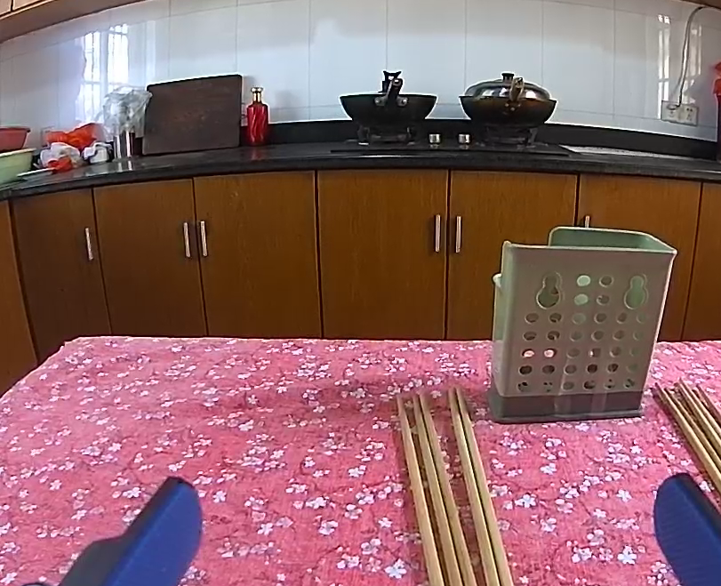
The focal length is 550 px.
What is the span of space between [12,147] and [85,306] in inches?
35.64

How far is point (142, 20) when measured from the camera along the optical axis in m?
1.960

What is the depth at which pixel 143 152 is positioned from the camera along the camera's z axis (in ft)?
6.622

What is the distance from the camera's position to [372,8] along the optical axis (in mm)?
1861

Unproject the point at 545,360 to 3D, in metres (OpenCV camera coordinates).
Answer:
(0.135, 0.049, 0.382)

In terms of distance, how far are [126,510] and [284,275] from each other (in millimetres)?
1320

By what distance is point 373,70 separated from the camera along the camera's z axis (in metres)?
1.927

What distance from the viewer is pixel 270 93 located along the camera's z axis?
198.8 centimetres

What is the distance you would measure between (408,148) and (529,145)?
429 millimetres

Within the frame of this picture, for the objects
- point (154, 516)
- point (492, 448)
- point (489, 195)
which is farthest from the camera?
point (489, 195)

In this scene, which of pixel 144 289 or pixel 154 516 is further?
pixel 144 289

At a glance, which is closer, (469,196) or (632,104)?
(469,196)

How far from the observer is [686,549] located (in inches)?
3.21

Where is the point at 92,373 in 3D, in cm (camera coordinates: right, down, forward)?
(-26.7, 7.4, 49.1)

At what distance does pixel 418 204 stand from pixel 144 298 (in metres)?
0.913

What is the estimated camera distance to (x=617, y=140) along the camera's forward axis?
190.0 cm

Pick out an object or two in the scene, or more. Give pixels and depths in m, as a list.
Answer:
- table [221, 427]: 0.401 m
- perforated holder [572, 333]: 0.373 m

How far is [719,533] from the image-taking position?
7.3cm
